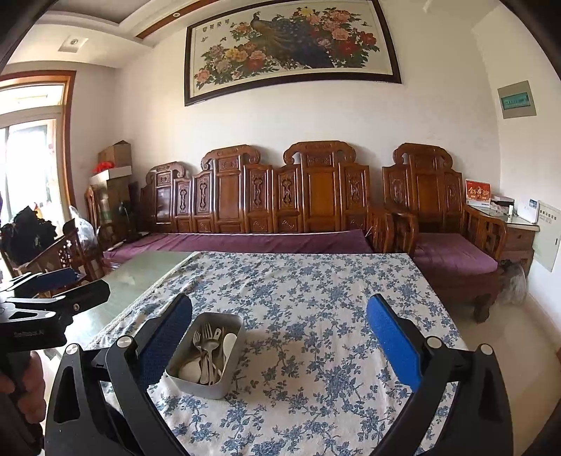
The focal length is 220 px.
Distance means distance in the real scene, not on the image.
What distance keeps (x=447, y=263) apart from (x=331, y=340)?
0.819m

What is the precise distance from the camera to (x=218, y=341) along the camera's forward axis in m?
0.456

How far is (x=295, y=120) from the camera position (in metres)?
1.442

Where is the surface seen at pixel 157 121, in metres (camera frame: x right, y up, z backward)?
(-1.199, 1.133, -1.661)

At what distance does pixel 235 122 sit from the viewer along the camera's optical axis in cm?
153.8

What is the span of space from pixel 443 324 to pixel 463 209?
1.311 meters

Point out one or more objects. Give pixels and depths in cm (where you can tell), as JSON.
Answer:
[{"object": "white spoon", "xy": [230, 342]}, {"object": "grey metal tin", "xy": [211, 390], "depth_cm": 29.6}]

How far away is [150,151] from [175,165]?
41.6 centimetres

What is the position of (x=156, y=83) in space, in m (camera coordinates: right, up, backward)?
(-1.254, 1.572, -1.524)

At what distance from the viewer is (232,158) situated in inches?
62.86

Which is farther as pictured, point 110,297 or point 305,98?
point 305,98

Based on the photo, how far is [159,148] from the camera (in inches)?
68.90

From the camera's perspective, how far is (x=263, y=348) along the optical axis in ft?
1.459

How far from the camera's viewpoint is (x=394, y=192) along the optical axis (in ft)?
4.455

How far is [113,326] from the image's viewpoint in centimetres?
48.1

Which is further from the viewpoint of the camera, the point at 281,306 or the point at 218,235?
the point at 218,235

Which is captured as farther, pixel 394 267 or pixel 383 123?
pixel 383 123

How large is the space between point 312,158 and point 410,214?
0.813m
